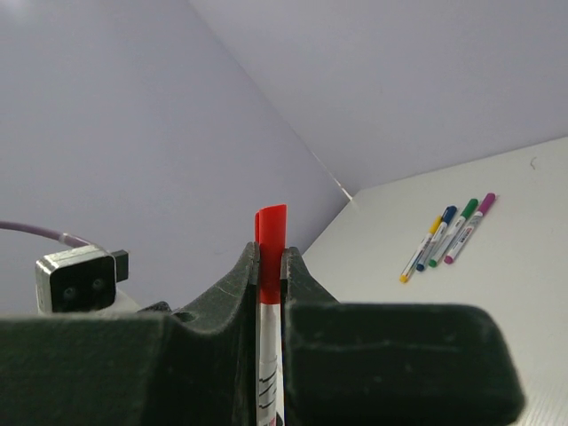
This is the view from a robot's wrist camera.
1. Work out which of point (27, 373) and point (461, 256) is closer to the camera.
Point (27, 373)
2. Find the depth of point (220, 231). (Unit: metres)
Approx. 0.843 meters
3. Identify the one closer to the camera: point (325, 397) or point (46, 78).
Point (325, 397)
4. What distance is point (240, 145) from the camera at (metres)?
Approx. 0.893 meters
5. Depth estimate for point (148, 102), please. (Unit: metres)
Approx. 0.800 meters
